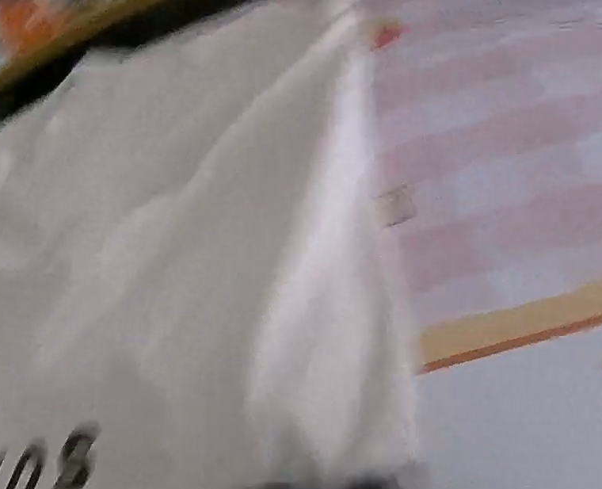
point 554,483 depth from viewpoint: 152 millimeters
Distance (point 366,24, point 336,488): 280 millimeters
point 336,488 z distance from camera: 166 millimeters
